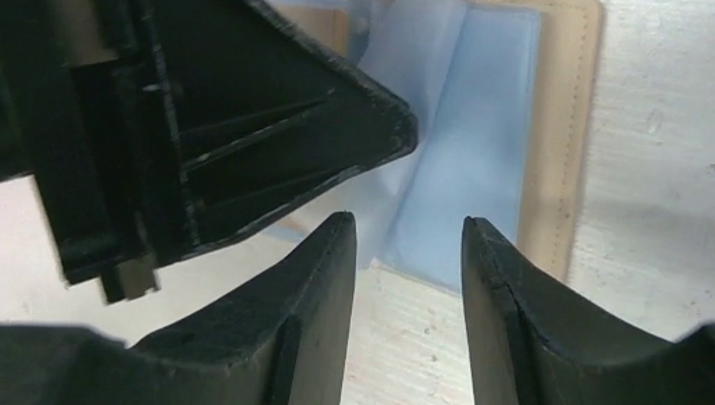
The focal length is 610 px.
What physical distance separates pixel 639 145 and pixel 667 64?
0.082 ft

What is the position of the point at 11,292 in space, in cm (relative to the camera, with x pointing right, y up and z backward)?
(-20.9, -5.4, -39.3)

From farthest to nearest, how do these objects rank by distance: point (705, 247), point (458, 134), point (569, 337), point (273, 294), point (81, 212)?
point (458, 134), point (705, 247), point (81, 212), point (273, 294), point (569, 337)

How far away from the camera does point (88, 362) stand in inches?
1.42

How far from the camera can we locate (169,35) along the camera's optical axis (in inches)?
5.16

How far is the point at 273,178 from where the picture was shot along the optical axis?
162mm

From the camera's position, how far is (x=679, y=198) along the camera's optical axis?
0.170 metres

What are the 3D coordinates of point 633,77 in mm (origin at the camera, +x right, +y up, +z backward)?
(81, 37, -168)

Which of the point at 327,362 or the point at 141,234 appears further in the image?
the point at 141,234

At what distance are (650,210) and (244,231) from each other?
11.8 cm

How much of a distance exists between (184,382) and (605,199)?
164 mm

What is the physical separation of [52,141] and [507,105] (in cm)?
12.6

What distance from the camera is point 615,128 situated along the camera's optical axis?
175 mm

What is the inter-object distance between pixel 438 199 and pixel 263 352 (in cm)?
14.5

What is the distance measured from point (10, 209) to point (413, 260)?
0.866 ft

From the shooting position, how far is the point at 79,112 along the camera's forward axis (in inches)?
4.60

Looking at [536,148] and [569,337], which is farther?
[536,148]

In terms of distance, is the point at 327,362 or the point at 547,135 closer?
the point at 327,362

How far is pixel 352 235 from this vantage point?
0.138 meters

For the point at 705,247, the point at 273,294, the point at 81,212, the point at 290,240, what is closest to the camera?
the point at 273,294

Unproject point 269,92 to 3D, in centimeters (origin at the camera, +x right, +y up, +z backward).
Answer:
(-2.2, 2.8, -15.2)

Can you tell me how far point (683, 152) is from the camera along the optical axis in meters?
0.166

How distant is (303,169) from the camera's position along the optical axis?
168 mm
